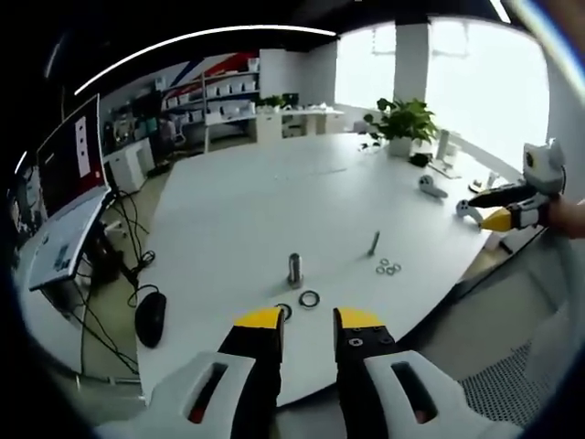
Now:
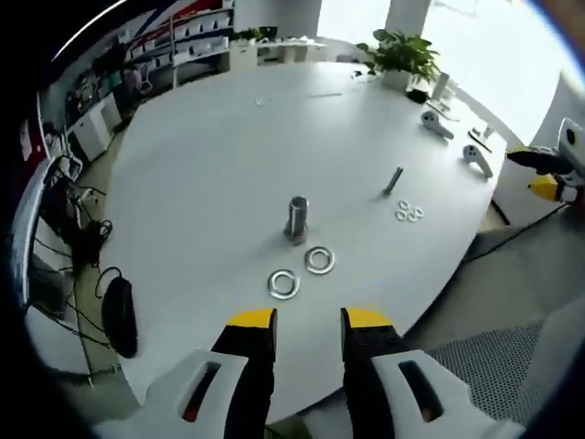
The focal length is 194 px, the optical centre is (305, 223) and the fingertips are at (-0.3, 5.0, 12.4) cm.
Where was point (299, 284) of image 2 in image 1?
[293, 315]
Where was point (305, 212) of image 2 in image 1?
[298, 264]
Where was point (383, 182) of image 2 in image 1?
[369, 244]
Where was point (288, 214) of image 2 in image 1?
[288, 265]
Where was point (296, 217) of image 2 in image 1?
[293, 267]
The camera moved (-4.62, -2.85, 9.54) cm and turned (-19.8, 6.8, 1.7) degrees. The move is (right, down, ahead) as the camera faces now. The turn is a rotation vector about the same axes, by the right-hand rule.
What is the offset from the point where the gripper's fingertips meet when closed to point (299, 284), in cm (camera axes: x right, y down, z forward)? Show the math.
In image 1: (293, 315)
Lens distortion: too large to triangulate
Depth by eye: about 21.5 cm
Right of the camera = (x - centre x) * depth / focal length = (299 - 305) * 21.5 / 194 = -0.7 cm
Down from the camera = (y - centre y) * depth / focal length = (284 - 223) * 21.5 / 194 = 6.8 cm
Offset = (right, down, depth) - fingertips = (-0.7, 6.8, 21.5) - (-0.3, 5.0, 12.4) = (-0.4, 1.8, 9.1) cm
Between the fingers? no
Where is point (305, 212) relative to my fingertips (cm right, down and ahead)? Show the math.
In image 1: (298, 264)
Lens distortion: small
Corrected for the turn = (298, 264) rotated by (19.8, -6.8, -1.7) degrees = (275, 197)
Disparity in x = 275 - 305 = -30 px
Pixels from centre = 275 - 305 = -30 px
Depth = (focal length * move right - pixels from centre * move ahead) / disparity = (194 * (-4.62) - (-30) * 9.54) / (-30) = (-896.28 - (-286.2)) / (-30) = -610.08 / (-30) = 20.3 cm
Right of the camera = (x - centre x) * depth / focal length = (305 - 305) * 20.3 / 194 = 0.0 cm
Down from the camera = (y - centre y) * depth / focal length = (212 - 223) * 20.3 / 194 = -1.2 cm
Offset = (right, down, depth) - fingertips = (0.0, -1.2, 20.3) - (-0.3, 5.0, 12.4) = (0.3, -6.2, 7.9) cm
Between the fingers? no
